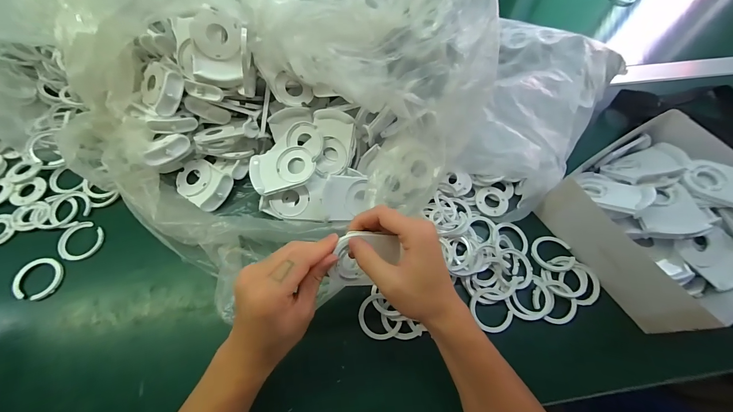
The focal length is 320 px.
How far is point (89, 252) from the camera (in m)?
0.408
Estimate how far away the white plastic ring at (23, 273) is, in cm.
38.9
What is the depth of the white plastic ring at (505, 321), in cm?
38.3
